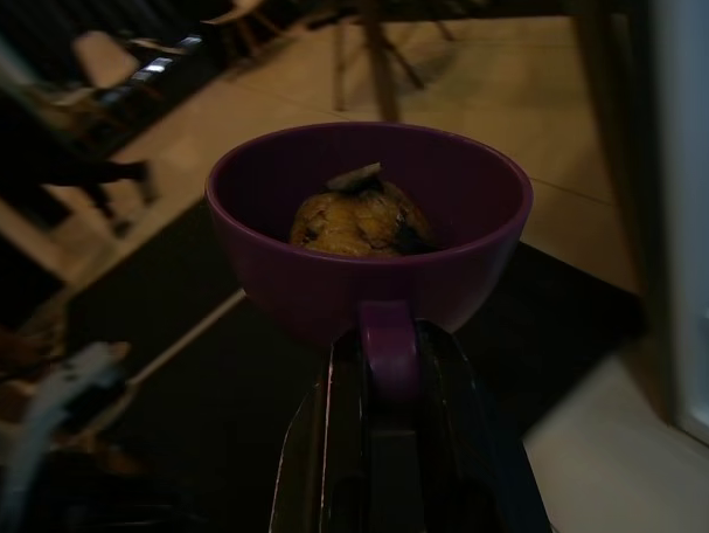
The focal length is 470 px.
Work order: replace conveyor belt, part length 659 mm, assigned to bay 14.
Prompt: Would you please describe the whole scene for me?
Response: A dark gripper is holding a purple cup or bowl by its handle, with a brownish, rounded item inside. Below it is a dark surface, and the dim, blurry background shows a pale floor and some furniture legs.

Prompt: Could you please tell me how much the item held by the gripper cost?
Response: Sorry, the photo can't show its price.

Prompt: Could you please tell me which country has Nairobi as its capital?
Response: Nairobi is the capital of Kenya.

Prompt: hey which is further back, the spot at pixel x=687, y=124 or the spot at pixel x=224, y=236
Reply in plain English.
Response: Between the spot at pixel x=687, y=124 and the spot at pixel x=224, y=236, the more distant from the lens is the spot at pixel x=687, y=124.

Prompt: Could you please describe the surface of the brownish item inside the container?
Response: Uneven and mottled, with dark patches.

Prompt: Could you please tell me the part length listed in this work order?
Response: The listed part length is 659 mm.

Prompt: Tell me the distance from the viewpoint to the purple cup at pixel x=368, y=233. Use inches. Reply in plain English.
Response: The purple cup at pixel x=368, y=233 lies at roughly 6.0 inches from the camera.

Prompt: How far is the spot at pixel x=463, y=395 from where the picture was taken, in inches? Reply in plain English.
Response: The estimated depth of the spot at pixel x=463, y=395 from the camera is 3.0 inches.

Prompt: what is the distance from camera to the spot at pixel x=693, y=89 minus the distance to the spot at pixel x=435, y=358
Use inches. Reply in plain English.
Response: The depth of the spot at pixel x=693, y=89 exceeds that of the spot at pixel x=435, y=358 by 11.2 inches.

